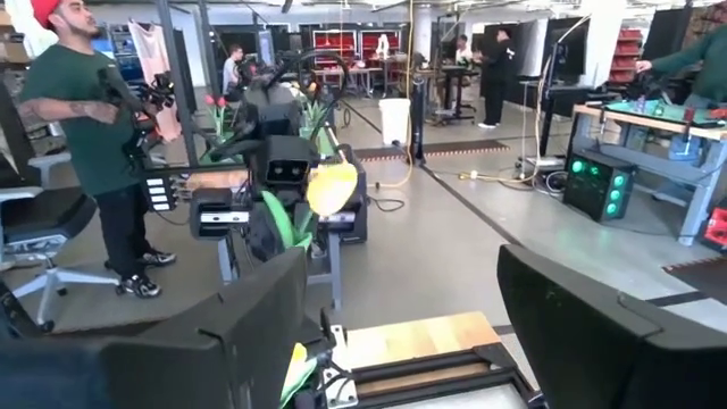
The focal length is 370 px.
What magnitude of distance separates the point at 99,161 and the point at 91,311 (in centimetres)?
93.7

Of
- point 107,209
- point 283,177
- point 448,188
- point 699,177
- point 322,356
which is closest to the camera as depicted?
point 283,177

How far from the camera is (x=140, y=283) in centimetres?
230.6

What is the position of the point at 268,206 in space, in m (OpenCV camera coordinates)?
(-0.097, 0.003, 0.382)

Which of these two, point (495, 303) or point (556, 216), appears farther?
point (556, 216)

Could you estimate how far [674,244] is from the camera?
270.7cm

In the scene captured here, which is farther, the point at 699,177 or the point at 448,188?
the point at 448,188

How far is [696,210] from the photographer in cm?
266.5

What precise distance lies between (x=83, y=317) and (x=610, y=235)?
3.69 meters

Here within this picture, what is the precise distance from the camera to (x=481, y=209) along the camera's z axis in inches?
137.27

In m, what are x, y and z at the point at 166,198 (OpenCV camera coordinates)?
(-1.018, -0.026, 1.902)

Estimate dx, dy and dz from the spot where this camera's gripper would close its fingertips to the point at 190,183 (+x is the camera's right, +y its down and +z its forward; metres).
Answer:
(-0.924, -0.123, 1.838)

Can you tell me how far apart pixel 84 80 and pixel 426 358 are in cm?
197.1

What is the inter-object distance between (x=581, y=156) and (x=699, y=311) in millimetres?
1661

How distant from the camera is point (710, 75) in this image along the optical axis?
2.66 meters

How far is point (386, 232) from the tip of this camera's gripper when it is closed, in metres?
3.00

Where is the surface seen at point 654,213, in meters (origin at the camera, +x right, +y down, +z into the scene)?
(2.576, 0.087, 3.202)

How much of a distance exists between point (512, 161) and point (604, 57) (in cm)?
153.7

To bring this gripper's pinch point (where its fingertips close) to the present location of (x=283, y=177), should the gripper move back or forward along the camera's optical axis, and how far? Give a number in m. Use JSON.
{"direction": "forward", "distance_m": 0.292}

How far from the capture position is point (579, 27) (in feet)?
11.54

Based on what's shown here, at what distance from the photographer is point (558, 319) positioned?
7.8 centimetres

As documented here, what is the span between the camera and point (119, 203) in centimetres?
210.0

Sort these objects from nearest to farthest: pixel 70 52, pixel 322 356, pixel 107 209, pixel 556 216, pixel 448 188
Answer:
1. pixel 322 356
2. pixel 70 52
3. pixel 107 209
4. pixel 556 216
5. pixel 448 188

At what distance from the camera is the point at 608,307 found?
67 mm

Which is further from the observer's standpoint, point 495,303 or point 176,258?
point 176,258

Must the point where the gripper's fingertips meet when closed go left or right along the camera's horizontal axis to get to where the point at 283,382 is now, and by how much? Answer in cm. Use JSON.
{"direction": "left", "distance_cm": 2.9}

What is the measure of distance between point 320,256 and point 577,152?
2619 mm
